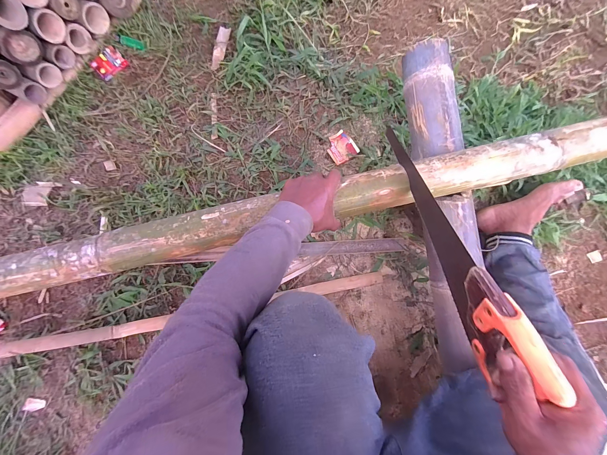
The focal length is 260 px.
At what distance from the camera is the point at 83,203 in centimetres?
70.8

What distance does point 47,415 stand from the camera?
0.563 metres

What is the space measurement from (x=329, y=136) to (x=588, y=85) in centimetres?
80.7

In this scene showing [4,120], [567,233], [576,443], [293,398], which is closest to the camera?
[293,398]

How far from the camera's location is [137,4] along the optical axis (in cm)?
89.3

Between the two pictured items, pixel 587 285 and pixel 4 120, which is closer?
pixel 587 285

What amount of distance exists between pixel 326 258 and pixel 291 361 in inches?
18.21

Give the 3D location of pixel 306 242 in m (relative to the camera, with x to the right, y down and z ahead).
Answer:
(0.008, 0.039, 0.656)

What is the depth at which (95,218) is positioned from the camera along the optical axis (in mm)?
700

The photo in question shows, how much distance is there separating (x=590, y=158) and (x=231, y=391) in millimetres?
660

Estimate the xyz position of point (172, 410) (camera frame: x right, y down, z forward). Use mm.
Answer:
(-87, 122, 171)

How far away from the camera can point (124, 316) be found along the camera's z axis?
2.029ft

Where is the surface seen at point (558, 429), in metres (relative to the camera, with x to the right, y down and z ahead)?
(0.231, 0.183, 0.233)

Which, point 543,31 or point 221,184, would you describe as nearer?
point 221,184

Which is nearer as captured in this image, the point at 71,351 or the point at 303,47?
the point at 71,351

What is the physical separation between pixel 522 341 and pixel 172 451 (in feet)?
1.045

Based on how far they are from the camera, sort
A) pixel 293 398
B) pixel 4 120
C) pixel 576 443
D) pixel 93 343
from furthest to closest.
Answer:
pixel 4 120 → pixel 93 343 → pixel 576 443 → pixel 293 398

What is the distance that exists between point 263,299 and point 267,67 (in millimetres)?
771

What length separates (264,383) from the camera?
212 millimetres

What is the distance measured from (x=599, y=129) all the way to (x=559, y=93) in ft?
1.470

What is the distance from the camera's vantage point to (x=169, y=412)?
170 mm

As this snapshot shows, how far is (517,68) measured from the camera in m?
0.803

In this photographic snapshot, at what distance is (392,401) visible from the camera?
580mm
